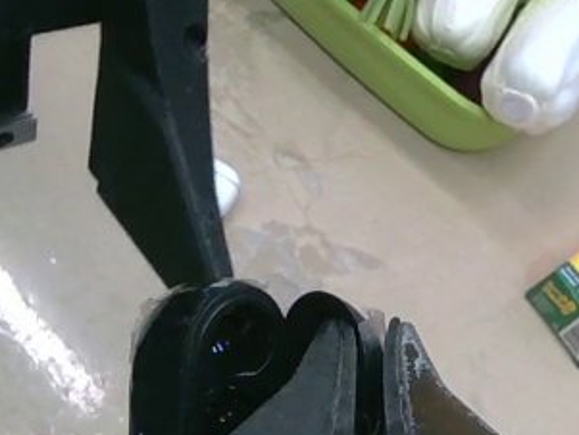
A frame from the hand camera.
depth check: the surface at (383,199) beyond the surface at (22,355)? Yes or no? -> Yes
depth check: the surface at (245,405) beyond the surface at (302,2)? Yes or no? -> No
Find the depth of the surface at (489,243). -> The depth is 0.597 m.
